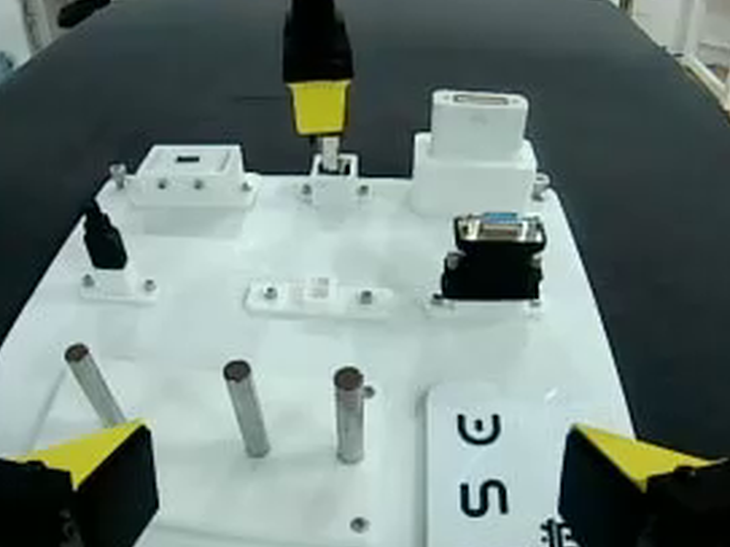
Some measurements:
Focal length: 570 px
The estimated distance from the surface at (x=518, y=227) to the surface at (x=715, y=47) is 3.085 metres.
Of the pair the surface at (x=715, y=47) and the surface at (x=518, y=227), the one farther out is the surface at (x=715, y=47).
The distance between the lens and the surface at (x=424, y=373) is 0.207 metres.
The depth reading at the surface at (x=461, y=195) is 0.271 metres.
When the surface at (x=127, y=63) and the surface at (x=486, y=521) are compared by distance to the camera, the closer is the surface at (x=486, y=521).
